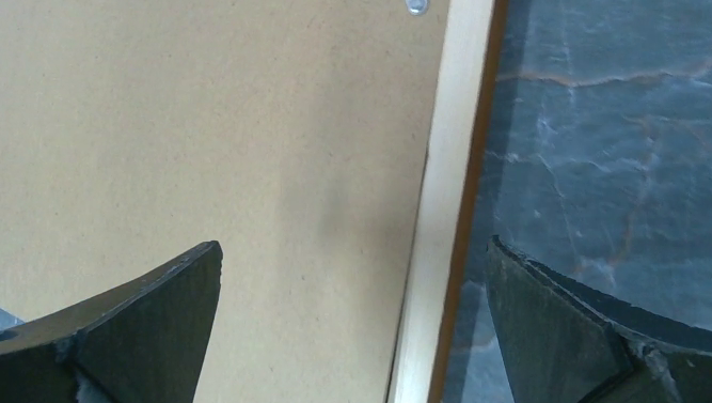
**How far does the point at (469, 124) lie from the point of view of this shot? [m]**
Maybe 0.158 meters.

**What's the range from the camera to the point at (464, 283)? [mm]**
I'd say 176 millimeters.

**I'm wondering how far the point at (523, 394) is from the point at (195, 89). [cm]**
Approximately 19.4 centimeters.

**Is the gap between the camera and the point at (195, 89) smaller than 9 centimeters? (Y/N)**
N

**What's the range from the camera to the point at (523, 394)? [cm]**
Roughly 11.5 centimeters.

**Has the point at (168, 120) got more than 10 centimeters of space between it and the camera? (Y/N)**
Y

